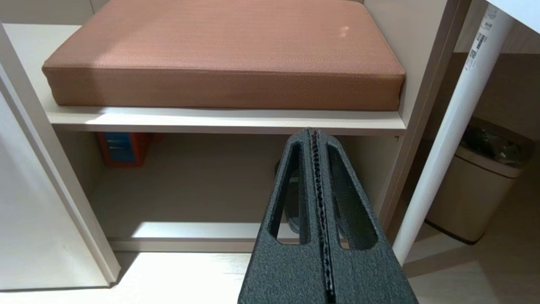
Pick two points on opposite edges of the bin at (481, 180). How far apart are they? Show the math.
Real size ≈ 31.3 cm
Endpoints: (455, 238), (505, 128)
Apparent size = √((505 - 455)² + (238 - 128)²) = 121 px
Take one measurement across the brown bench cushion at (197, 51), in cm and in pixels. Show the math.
Real size ≈ 64.7 cm
Endpoints: (58, 49), (393, 54)
Apparent size = √((393 - 58)² + (54 - 49)²) = 335 px
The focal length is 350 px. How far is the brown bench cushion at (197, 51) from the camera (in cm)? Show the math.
Depth = focal length × real size / apparent size = 350 × 64.7 / 335 = 67.6 cm
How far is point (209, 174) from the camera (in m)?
1.02
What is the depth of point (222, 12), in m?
0.82
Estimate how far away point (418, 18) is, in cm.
59.2
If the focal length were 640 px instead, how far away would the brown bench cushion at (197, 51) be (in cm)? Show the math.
Depth = focal length × real size / apparent size = 640 × 64.7 / 335 = 123.6 cm
